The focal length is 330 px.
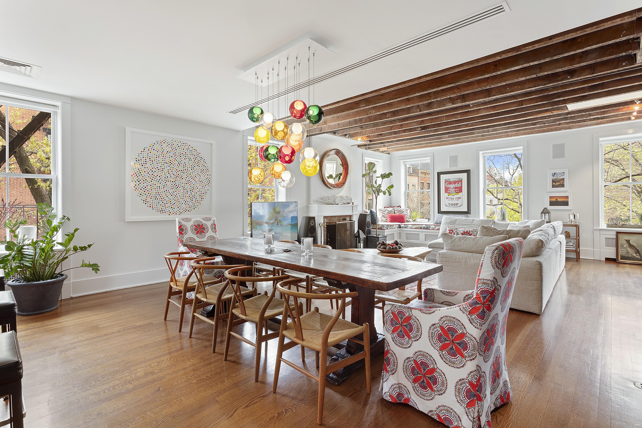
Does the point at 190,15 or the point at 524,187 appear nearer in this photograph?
the point at 190,15

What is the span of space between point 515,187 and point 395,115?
164 inches

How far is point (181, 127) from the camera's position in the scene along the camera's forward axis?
5.15m

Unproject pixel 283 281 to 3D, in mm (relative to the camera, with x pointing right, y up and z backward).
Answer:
(-232, -415, -2020)

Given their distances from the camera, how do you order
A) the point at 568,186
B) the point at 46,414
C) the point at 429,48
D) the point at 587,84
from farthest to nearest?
the point at 568,186, the point at 587,84, the point at 429,48, the point at 46,414

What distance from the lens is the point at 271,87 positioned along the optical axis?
12.5 ft

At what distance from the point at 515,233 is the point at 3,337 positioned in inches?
171

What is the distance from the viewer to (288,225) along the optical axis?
601cm

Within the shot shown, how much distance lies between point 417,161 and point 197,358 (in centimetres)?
798

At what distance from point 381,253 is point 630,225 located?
6.02 m

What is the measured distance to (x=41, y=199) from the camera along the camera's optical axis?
4121 millimetres

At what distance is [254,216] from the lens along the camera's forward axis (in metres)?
5.84

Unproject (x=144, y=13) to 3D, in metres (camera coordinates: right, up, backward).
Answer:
(-1.27, 1.44, -2.37)

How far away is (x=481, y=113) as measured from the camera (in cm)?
516

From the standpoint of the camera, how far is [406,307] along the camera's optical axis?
1.90 meters

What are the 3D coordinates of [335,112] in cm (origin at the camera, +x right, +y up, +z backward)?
(23, 165, -534)

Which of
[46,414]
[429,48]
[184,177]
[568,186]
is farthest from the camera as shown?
[568,186]

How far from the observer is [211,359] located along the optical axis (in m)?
2.54

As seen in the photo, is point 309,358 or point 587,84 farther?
point 587,84

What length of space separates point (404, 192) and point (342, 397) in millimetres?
7924

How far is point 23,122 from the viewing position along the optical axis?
4.03 meters

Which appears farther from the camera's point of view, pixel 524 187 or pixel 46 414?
pixel 524 187

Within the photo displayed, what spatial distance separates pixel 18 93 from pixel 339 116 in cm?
427
